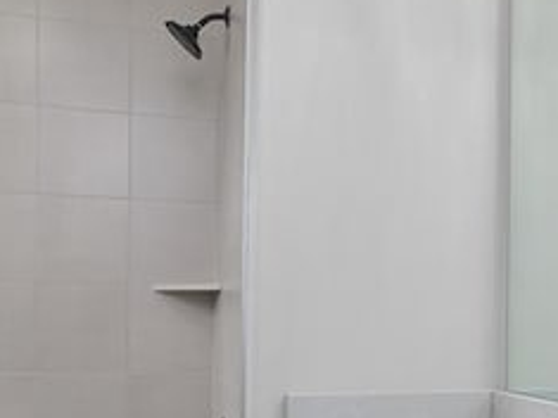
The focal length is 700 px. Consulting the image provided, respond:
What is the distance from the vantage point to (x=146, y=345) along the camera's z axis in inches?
99.3

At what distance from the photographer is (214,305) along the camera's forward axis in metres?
2.58

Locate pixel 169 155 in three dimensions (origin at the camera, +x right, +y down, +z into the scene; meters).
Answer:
(-0.38, -0.18, 2.64)

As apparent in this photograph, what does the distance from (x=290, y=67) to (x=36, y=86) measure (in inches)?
48.4

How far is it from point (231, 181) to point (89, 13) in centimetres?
98

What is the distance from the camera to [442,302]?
5.54 feet

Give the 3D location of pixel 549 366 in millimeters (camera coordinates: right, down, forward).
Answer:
(636, 368, 1540)

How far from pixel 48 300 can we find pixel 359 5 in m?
1.47

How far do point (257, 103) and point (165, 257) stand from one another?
3.48 feet

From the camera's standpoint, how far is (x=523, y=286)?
5.49ft

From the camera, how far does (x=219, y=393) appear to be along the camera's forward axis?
2289 mm

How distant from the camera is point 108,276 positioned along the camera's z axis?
2538mm

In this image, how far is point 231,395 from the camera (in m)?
1.88

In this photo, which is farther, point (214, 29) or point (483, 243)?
point (214, 29)

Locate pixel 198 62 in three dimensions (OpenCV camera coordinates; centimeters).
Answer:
(-28, -51, 272)

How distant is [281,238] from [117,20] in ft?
4.57

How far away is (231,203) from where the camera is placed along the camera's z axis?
2.05 meters

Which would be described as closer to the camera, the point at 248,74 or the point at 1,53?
the point at 248,74

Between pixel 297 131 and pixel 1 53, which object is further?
pixel 1 53

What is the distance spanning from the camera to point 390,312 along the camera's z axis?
166 cm

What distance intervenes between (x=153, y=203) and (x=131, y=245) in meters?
0.17
